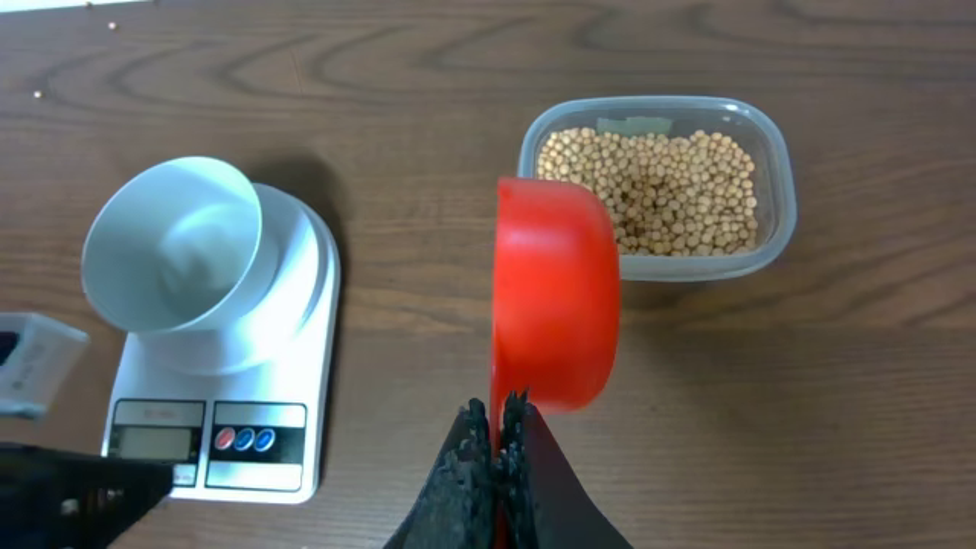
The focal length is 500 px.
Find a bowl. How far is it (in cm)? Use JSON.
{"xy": [170, 246], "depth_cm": 35.5}
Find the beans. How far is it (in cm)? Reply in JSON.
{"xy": [656, 189], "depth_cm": 32.0}
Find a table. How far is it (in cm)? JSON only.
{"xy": [854, 412], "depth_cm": 30.7}
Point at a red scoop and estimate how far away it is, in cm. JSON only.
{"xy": [557, 290], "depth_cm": 10.8}
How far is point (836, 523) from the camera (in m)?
0.289
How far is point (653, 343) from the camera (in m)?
0.335
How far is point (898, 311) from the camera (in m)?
0.324
